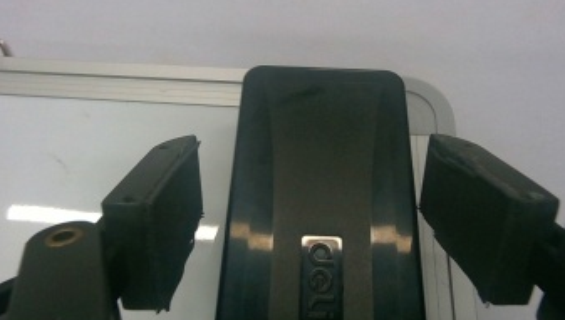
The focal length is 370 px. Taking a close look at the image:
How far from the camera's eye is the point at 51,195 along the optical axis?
131 mm

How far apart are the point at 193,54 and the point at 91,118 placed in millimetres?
53

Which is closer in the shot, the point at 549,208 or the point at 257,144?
the point at 549,208

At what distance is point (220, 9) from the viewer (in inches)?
7.03

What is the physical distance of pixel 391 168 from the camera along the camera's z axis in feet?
0.33

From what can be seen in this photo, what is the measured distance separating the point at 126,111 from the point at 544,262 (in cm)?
13.8

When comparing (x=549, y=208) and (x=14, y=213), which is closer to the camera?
(x=549, y=208)

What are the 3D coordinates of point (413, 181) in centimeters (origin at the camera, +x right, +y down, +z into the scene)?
(3.5, 0.6, 9.7)

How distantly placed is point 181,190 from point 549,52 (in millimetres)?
174

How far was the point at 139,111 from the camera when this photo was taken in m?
0.14

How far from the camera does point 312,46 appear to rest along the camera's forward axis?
6.61 inches

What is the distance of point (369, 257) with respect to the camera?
3.53 inches

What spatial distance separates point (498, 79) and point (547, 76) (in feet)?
0.07

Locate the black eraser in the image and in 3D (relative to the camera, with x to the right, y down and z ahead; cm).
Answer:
[317, 215], at (0.9, 1.4, 9.4)

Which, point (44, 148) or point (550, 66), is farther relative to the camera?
point (550, 66)

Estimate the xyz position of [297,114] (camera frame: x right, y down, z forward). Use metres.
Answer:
(0.004, -0.013, 0.107)

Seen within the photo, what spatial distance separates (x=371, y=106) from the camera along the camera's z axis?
0.11m

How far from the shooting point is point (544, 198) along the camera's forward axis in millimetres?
66
